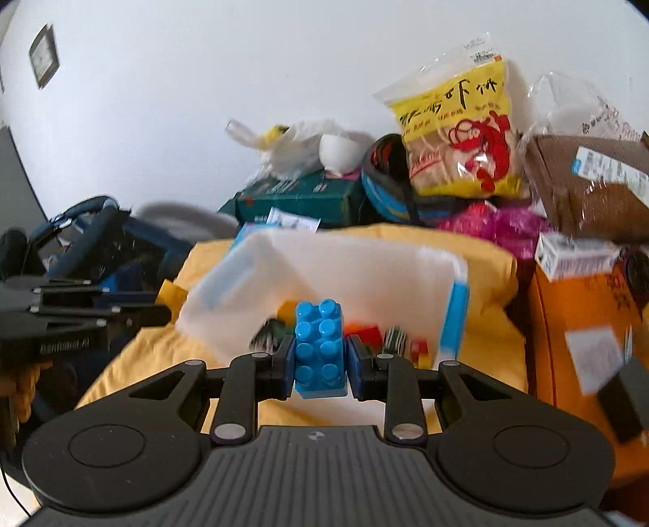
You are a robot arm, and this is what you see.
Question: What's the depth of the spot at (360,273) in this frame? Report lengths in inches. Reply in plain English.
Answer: Relative to the camera, the spot at (360,273) sits at a depth of 14.5in.

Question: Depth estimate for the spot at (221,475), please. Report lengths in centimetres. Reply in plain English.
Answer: The spot at (221,475) sits 4.3cm from the camera.

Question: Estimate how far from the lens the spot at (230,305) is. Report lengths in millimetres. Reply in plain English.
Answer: Looking through the camera, the spot at (230,305) is about 371mm away.

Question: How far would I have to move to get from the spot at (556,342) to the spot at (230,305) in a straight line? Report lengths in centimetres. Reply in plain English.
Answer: distance from the spot at (556,342) to the spot at (230,305) is roughly 39.7cm

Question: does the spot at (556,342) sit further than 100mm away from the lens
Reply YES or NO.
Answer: YES

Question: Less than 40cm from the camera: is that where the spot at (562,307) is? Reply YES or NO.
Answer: YES

